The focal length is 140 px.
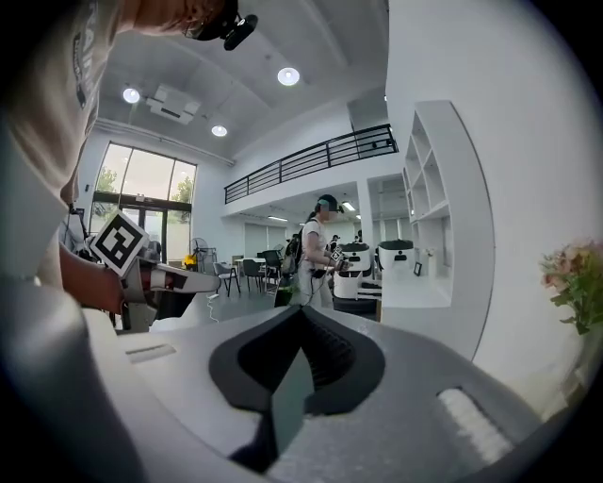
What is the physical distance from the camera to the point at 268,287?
336.7cm

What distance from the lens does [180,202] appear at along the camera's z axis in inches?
158.97

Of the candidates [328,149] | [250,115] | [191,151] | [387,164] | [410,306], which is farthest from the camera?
[191,151]

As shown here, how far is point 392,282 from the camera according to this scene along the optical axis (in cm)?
98.4

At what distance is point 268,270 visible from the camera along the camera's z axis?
3.117m

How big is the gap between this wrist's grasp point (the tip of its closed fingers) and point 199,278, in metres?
0.166

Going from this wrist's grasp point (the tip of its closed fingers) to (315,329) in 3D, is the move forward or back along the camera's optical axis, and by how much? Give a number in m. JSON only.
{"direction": "back", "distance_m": 0.024}

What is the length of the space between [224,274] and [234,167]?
438.2 centimetres

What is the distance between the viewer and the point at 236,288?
3.356 meters

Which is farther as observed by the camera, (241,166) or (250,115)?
(241,166)

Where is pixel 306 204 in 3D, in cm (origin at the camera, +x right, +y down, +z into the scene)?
(16.1, -99.8, 432.8)

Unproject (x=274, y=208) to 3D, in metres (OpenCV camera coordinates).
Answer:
(-0.904, -0.965, 4.712)

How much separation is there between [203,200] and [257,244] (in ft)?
9.139

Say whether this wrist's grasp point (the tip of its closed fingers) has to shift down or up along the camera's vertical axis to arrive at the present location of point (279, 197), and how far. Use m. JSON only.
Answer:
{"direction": "up", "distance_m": 1.102}

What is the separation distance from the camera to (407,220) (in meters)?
4.375

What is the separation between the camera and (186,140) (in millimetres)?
3497

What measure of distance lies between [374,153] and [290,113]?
2918 mm

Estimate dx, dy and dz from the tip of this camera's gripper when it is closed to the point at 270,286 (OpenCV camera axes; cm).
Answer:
(-75.9, 119.2, 331.8)

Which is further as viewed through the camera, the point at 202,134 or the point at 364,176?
the point at 202,134

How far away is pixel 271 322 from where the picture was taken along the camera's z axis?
0.079m

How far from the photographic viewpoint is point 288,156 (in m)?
3.657

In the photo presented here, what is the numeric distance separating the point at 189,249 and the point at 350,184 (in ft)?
17.399

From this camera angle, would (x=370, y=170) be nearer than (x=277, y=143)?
Yes

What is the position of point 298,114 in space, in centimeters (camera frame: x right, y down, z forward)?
(-9.8, -368.9, 354.8)

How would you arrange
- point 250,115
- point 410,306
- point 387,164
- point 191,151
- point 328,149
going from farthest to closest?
point 191,151, point 250,115, point 328,149, point 387,164, point 410,306

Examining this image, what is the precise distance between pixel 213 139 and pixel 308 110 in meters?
3.682

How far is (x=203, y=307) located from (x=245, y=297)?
0.847 m
